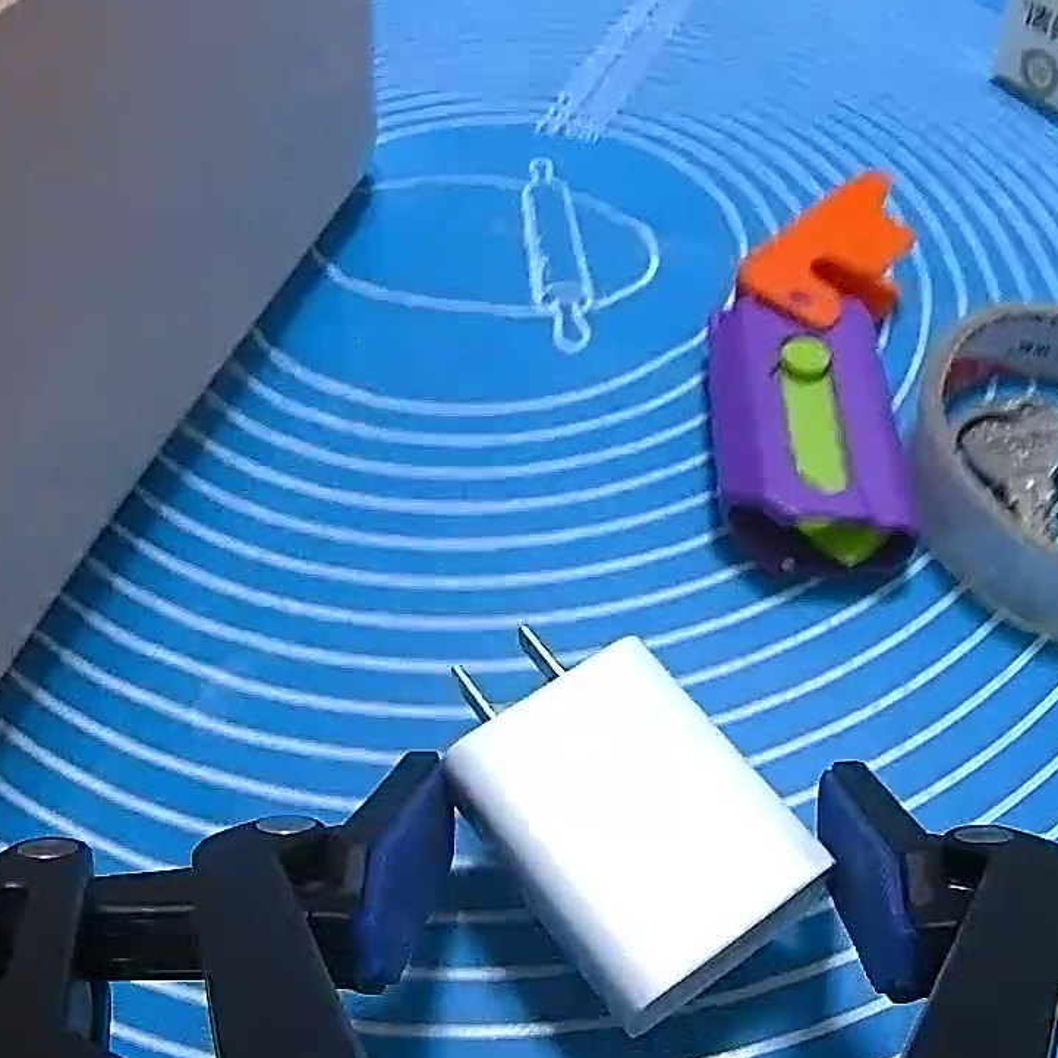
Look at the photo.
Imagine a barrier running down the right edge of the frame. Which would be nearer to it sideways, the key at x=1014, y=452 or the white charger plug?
The key

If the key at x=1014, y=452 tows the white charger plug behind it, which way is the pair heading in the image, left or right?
Right

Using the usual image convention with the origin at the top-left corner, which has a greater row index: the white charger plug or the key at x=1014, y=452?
The white charger plug

